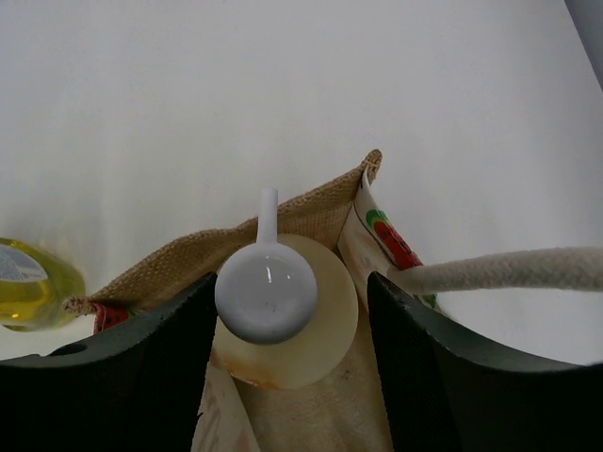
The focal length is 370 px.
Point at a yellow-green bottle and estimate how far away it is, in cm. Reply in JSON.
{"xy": [36, 280], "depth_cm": 24.6}
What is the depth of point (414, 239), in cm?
30.4
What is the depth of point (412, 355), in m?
0.093
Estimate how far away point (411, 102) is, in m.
0.339
